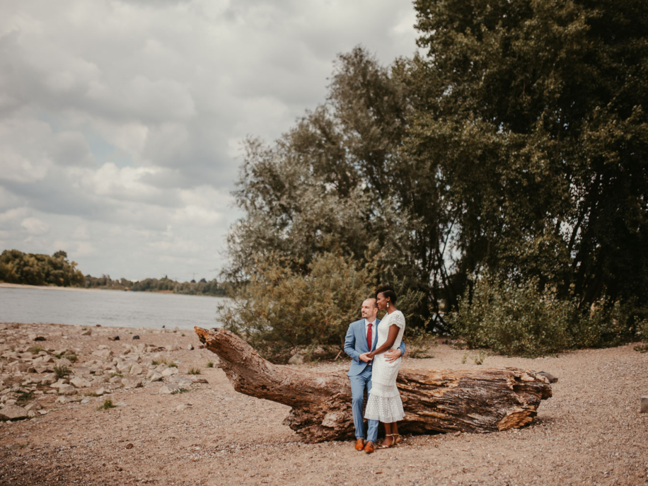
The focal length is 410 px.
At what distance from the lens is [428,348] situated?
1366 centimetres

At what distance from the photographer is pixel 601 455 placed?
4.62 metres

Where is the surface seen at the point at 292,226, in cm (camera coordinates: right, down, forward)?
(-128, -70, 1707)

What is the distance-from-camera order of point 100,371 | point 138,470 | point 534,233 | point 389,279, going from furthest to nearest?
point 389,279, point 534,233, point 100,371, point 138,470

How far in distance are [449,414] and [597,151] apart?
37.0ft

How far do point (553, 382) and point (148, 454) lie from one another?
7.80 meters

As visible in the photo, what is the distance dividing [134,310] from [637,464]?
2034 inches

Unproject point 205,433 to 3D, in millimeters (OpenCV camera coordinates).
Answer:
(-1831, 2948, 6457)

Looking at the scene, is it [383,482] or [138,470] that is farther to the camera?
[138,470]

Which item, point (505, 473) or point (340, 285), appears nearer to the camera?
point (505, 473)

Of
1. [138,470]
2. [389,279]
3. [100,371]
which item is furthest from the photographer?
[389,279]

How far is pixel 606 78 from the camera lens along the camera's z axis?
45.3 ft

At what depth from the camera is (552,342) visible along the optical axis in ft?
41.0

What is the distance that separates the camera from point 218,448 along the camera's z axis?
18.7 ft

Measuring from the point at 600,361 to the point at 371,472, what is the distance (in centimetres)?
901

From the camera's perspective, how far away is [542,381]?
5725 mm

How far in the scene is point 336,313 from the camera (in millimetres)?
12253

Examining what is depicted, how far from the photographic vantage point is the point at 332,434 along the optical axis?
5511 mm

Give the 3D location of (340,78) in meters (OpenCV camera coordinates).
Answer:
(0.84, -8.21, 20.53)

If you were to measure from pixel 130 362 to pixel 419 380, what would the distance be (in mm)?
10235

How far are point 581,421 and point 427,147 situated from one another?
11390 millimetres

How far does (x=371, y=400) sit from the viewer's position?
5.20 metres

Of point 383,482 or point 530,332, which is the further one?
point 530,332
